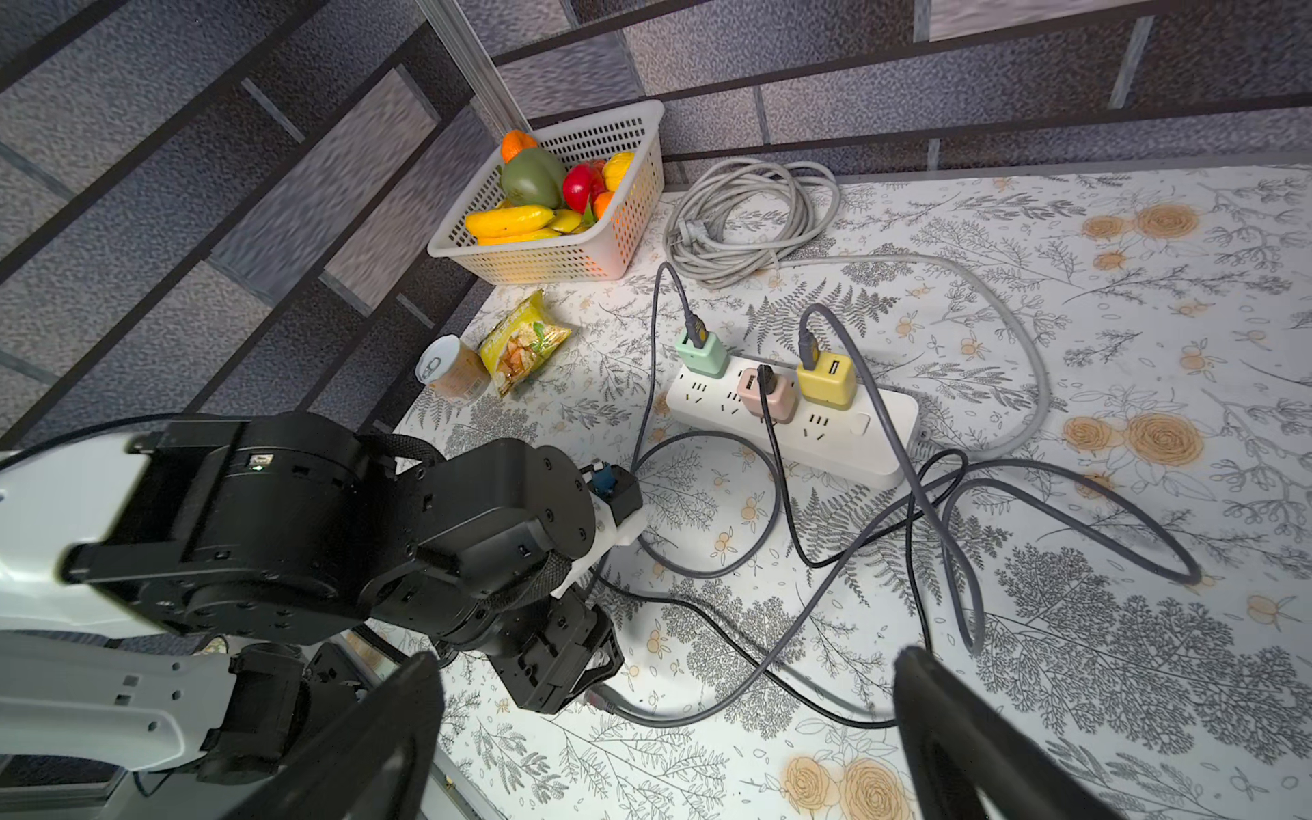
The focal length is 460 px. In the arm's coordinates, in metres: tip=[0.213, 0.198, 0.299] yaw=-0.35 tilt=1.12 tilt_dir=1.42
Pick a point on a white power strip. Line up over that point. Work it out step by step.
White power strip: at (801, 421)
Where the gripper would land: (826, 741)
Gap right in the picture ≈ 0.024 m (as if seen from straight overhead; perspective puts the point's pixel left of the landing spot)
Gap up in the picture ≈ 0.218 m
Picture right, in the arm's axes = (cos(yaw), sin(yaw)) = (cos(-0.35), sin(-0.35)) = (0.939, -0.343)
Picture up, in the arm's axes = (-sin(yaw), cos(yaw)) = (0.343, 0.939)
Move = gap right × picture right + gap up × picture up = 0.024 × (0.939, -0.343) + 0.218 × (0.343, 0.939) = (0.097, 0.196) m
Target = tip + move = (0.213, 0.198) + (0.097, 0.196) = (0.310, 0.394) m
Length of the move = √(0.097² + 0.196²) = 0.219 m
Lined up to begin with (within 0.02 m)? 0.219 ≥ 0.02, so no
